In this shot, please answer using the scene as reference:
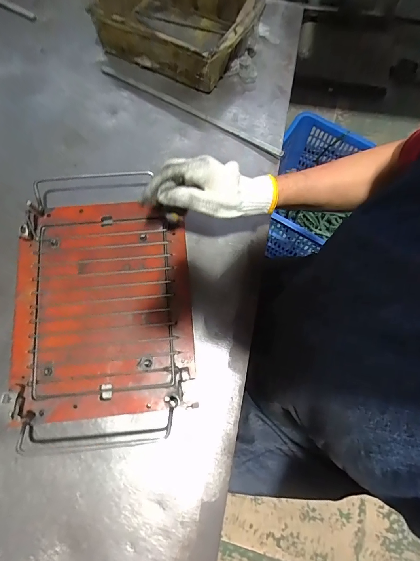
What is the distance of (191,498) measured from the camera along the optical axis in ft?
1.28

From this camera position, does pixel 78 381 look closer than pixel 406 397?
No

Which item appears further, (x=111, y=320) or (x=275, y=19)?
(x=275, y=19)

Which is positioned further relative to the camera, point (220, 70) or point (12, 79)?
point (12, 79)

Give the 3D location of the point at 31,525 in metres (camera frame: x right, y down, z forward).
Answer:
(-0.215, 0.295, 0.376)

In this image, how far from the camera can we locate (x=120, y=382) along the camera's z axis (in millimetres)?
411

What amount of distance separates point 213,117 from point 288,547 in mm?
1207

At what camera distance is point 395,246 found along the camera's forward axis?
248 mm

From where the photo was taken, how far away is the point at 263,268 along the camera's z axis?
47.7 cm

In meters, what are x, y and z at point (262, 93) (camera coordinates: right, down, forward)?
(0.092, -0.327, 0.545)

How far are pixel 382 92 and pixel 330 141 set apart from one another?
534 mm

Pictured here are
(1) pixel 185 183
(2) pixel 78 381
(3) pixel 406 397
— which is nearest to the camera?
(3) pixel 406 397

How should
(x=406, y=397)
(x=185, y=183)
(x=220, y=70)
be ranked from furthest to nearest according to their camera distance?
(x=220, y=70) → (x=185, y=183) → (x=406, y=397)

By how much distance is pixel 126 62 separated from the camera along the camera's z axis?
0.56 m

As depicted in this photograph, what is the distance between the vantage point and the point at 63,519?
37.9cm

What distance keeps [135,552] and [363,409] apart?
33.4 centimetres

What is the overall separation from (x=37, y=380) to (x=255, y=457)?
1.155 ft

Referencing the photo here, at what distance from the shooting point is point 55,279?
0.44m

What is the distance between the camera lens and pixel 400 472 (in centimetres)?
20.7

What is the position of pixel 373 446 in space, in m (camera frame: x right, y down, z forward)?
(0.118, 0.120, 0.226)

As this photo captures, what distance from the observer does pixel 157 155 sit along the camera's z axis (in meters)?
0.52

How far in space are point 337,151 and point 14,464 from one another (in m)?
1.20

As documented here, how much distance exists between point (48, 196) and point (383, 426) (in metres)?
0.52
